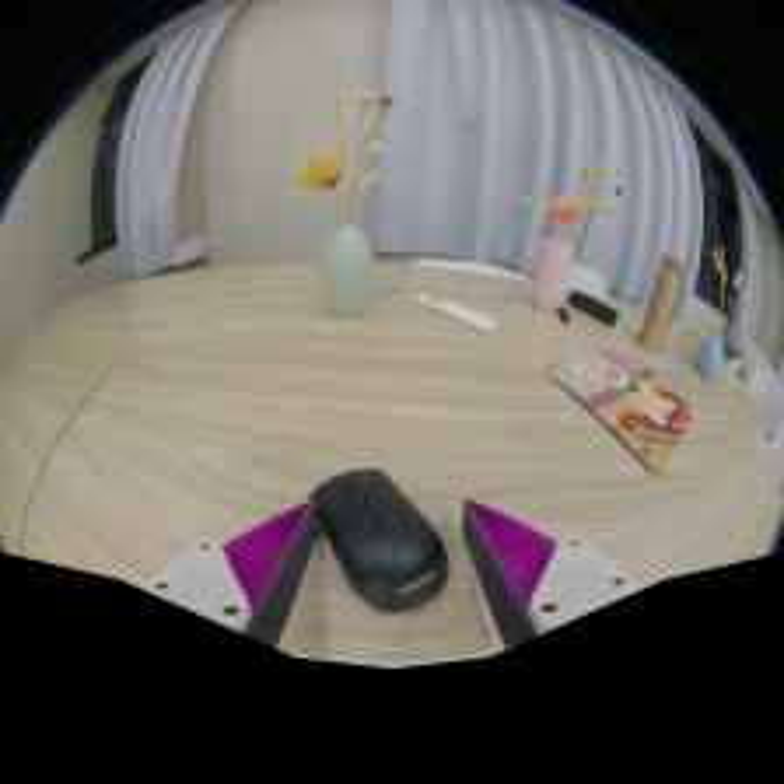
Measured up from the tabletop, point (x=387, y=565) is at 4.3 centimetres.
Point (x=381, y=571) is 4.1 centimetres above the tabletop.
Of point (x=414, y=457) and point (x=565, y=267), point (x=414, y=457) is lower.
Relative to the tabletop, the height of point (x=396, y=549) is 4.6 centimetres.
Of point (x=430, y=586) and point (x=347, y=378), point (x=430, y=586) is higher.
